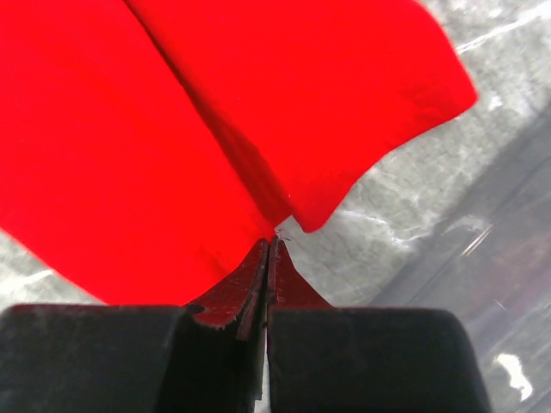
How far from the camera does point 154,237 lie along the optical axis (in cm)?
16.9

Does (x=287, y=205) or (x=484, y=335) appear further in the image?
(x=484, y=335)

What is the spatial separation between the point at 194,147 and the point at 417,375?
14.3 cm

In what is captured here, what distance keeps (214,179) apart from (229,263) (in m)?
0.047

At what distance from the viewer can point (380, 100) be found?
0.540 feet

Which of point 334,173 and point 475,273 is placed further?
point 475,273

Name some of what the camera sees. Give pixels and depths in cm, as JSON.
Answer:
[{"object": "red cloth", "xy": [171, 112], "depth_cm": 14.9}]

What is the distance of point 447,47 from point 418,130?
39mm

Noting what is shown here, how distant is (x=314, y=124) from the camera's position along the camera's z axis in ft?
0.541

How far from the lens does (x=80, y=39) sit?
13.3cm

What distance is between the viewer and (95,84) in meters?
0.141

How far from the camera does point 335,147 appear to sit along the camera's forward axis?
0.564 ft

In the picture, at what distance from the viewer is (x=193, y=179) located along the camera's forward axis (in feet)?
0.532

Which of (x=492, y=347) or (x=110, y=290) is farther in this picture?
(x=492, y=347)

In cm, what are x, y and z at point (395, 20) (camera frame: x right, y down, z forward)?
(5.0, -8.1, 14.8)

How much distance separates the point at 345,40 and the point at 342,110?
0.102ft

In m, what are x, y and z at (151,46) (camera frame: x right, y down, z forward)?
(-0.054, -0.065, 0.139)

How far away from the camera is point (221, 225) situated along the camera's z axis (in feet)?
0.566
